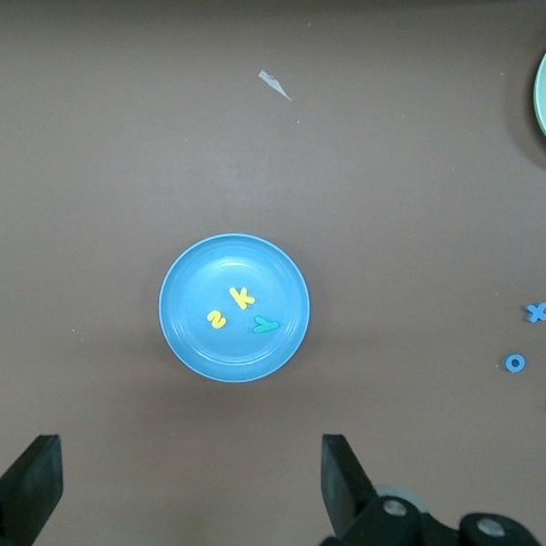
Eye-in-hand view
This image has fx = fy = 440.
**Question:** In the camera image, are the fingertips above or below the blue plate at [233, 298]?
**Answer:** In the camera image, the fingertips are below the blue plate at [233, 298].

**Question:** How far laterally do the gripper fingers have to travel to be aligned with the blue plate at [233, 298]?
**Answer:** Best guess: 27 millimeters right.

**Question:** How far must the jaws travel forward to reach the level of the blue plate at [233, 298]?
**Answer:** It's 432 millimeters.

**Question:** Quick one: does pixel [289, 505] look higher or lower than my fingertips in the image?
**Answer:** In the image, pixel [289, 505] appears lower than the fingertips.

